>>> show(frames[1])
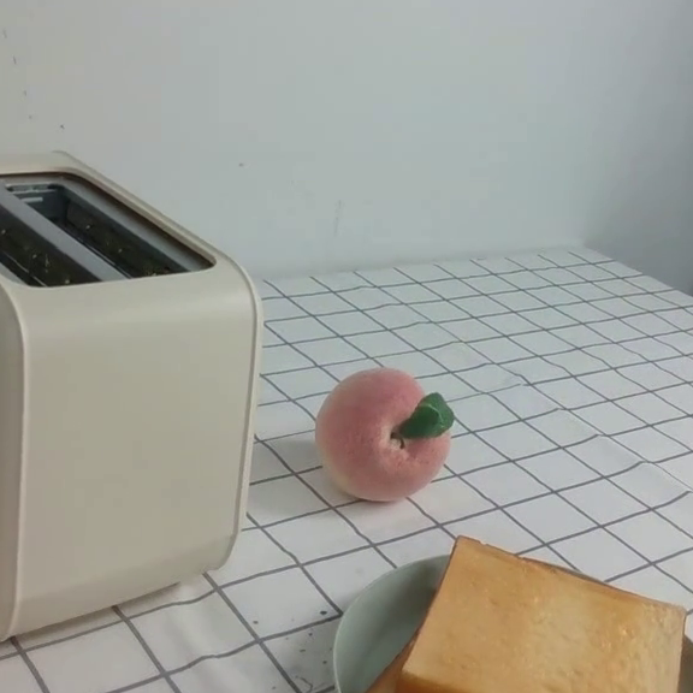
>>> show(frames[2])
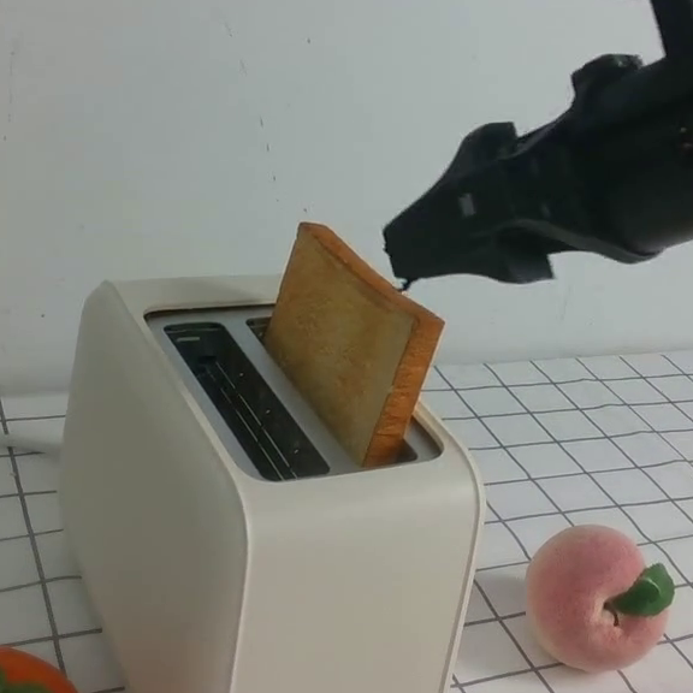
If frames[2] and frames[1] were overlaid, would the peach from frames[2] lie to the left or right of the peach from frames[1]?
Right.
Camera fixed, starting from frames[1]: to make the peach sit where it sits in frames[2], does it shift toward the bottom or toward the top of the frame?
Toward the bottom.
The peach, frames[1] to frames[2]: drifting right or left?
Right.
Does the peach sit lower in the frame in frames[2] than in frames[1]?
Yes.
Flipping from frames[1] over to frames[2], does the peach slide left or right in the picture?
Right.
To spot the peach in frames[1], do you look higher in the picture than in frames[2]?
Yes.
